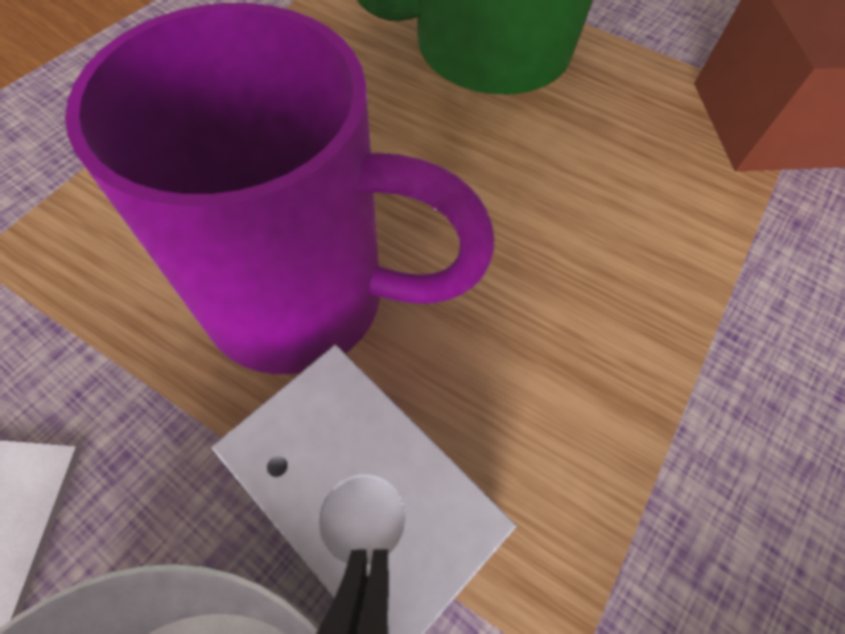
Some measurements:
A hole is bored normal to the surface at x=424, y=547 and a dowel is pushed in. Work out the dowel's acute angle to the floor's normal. roughly 0 degrees
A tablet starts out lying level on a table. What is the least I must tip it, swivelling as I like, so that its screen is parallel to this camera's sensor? roughly 28 degrees
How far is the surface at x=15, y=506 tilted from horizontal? roughly 0 degrees
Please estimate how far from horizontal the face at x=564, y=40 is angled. roughly 87 degrees
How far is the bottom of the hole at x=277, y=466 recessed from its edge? roughly 1.1 cm
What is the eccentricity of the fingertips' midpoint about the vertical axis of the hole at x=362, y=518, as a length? roughly 1.4 cm
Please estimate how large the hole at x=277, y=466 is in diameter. roughly 0.6 cm
